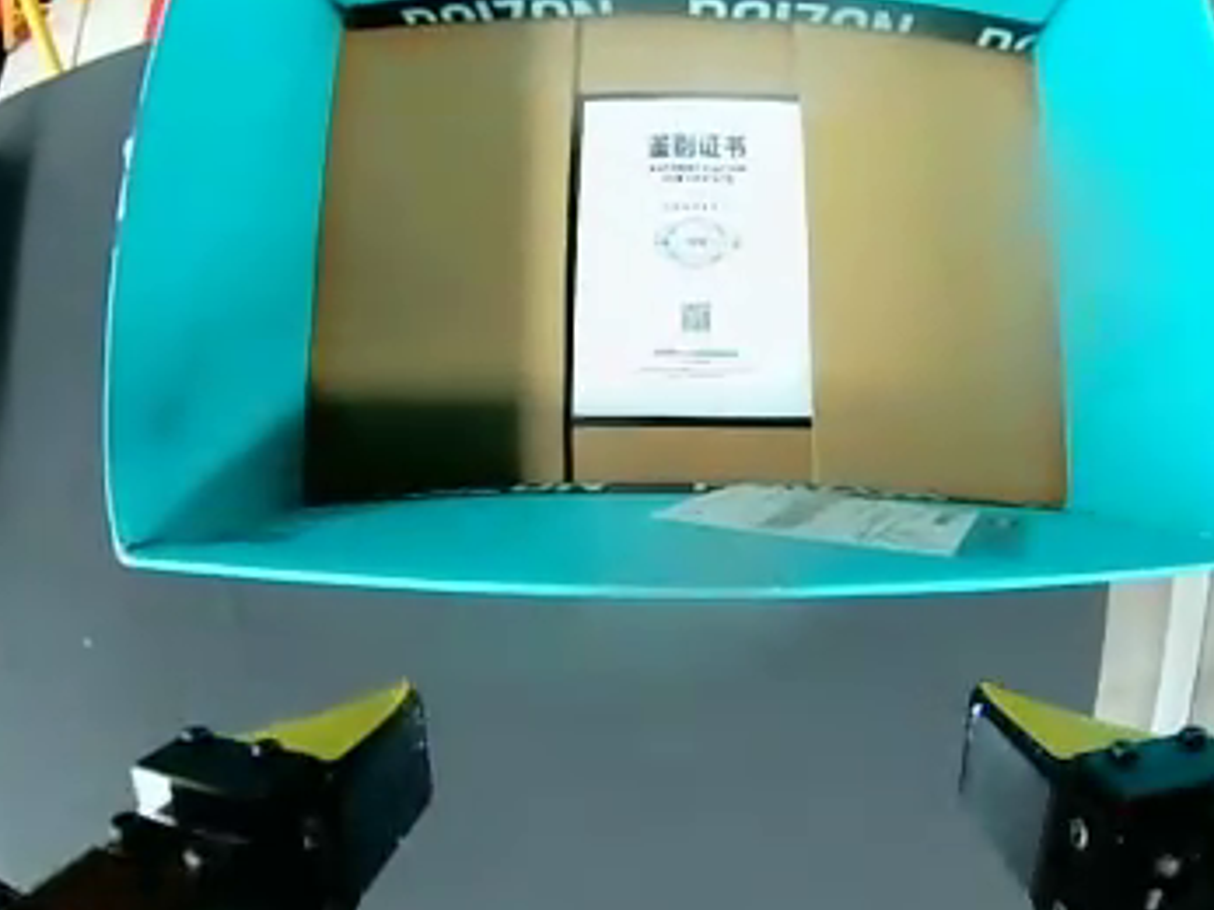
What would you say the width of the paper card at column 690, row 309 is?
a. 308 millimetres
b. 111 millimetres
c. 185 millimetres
b. 111 millimetres
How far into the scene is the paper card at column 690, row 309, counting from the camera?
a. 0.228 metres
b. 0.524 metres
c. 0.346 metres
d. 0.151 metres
c. 0.346 metres
